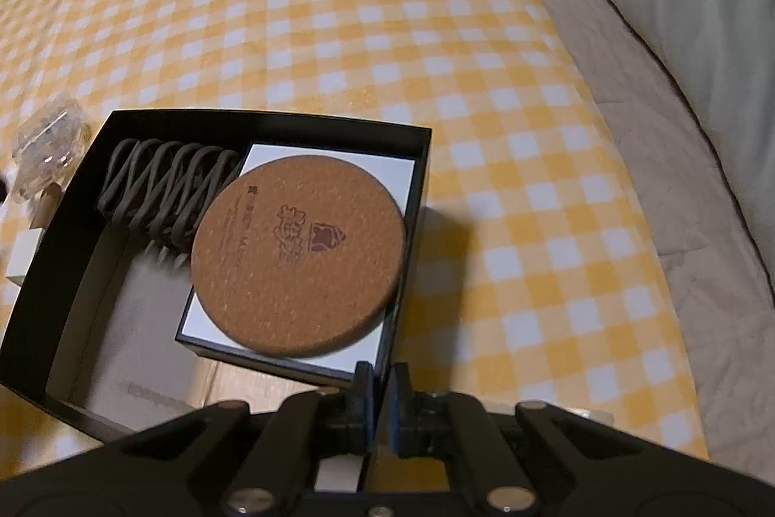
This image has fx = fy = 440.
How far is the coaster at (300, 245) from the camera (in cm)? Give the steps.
Real size ≈ 9.7 cm
Opposite edges: (229, 335), (367, 173)
Size in pixels = √((367 − 229)² + (335 − 173)²) = 213 px
Distance from the camera = focal length × real size ÷ size in pixels = 440 × 9.7 ÷ 213 = 20.0 cm
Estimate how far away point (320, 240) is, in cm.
19.1
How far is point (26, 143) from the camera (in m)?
0.302
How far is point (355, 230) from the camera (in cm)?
19.2
